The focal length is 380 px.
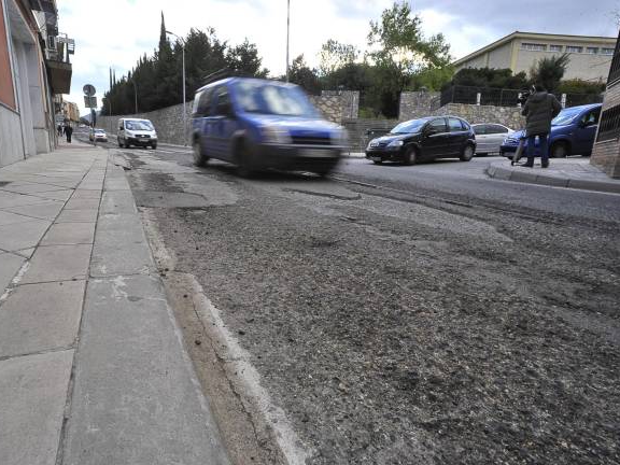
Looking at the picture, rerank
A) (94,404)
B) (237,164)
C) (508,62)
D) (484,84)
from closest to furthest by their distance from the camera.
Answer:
(94,404) → (237,164) → (484,84) → (508,62)

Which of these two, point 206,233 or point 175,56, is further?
point 175,56

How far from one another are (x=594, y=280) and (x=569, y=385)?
145cm

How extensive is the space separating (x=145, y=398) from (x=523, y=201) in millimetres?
5945

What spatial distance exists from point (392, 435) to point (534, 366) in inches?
29.7

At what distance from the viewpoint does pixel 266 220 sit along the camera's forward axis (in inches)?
155

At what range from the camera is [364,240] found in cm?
327

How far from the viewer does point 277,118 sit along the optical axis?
7.07m

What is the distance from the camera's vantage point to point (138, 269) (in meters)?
2.15

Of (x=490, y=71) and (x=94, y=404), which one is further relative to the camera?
(x=490, y=71)

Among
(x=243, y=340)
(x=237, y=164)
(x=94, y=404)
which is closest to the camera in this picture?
(x=94, y=404)

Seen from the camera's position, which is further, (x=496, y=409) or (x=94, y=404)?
(x=496, y=409)

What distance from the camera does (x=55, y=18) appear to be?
2493 centimetres

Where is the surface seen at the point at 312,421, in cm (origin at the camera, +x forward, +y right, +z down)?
(119, 0, 59)

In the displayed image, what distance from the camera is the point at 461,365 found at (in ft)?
5.07

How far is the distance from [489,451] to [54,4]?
32924 mm

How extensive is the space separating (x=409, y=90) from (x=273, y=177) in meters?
34.6

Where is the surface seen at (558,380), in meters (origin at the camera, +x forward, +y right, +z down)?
(1.50, 0.92, 0.55)

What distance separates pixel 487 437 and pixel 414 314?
0.79m

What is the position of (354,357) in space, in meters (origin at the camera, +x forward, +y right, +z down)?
(1.55, 0.17, 0.51)

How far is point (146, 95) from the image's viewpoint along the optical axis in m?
49.4

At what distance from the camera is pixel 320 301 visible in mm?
2049

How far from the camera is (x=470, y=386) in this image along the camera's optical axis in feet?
4.66
